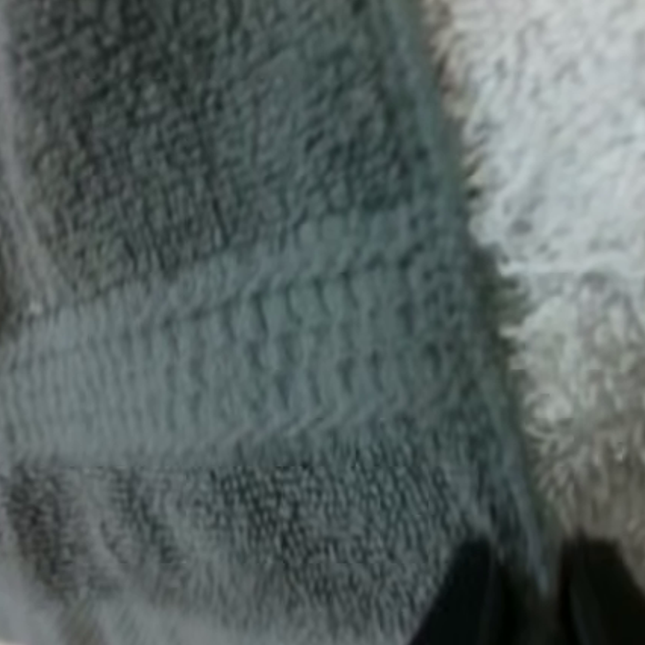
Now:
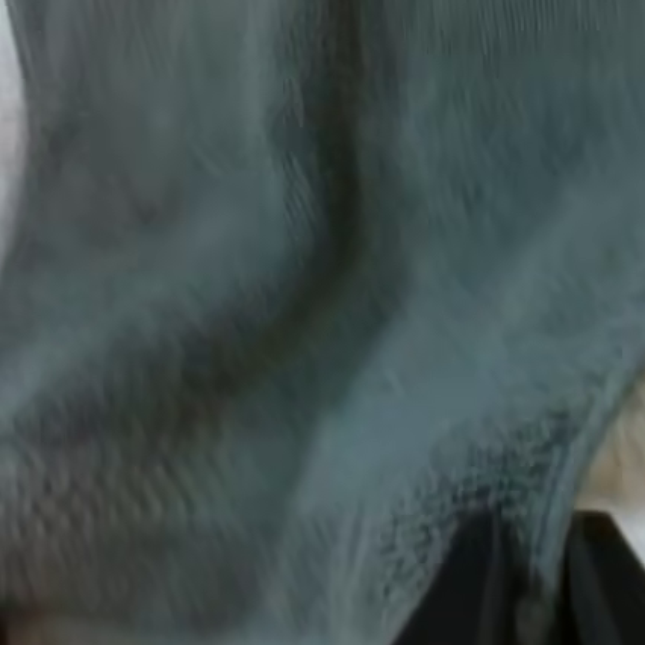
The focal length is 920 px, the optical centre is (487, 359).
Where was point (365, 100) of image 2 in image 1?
[64, 562]
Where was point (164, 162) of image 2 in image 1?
out of view
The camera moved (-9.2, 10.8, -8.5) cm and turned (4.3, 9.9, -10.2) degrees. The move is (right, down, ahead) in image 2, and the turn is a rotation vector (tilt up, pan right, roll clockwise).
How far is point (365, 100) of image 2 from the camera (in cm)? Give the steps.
Match in image 1: (64, 562)
Lens distortion: small
Corrected for the turn = (64, 562) rotated by (-4.3, -9.9, 10.2) degrees = (-198, 558)
Disparity in x = -198 - 365 = -563 px
Pixels from centre = -198 - 487 = -685 px
Depth = (focal length * move right - pixels from centre * move ahead) / disparity = (920 * (-9.2) - (-685) * (-8.5)) / (-563) = (-8464 - 5822.5) / (-563) = -14286.5 / (-563) = 25.4 cm
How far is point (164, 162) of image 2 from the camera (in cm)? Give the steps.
Match in image 1: out of view, so can't triangulate
Depth by eye ≈ 29.5 cm
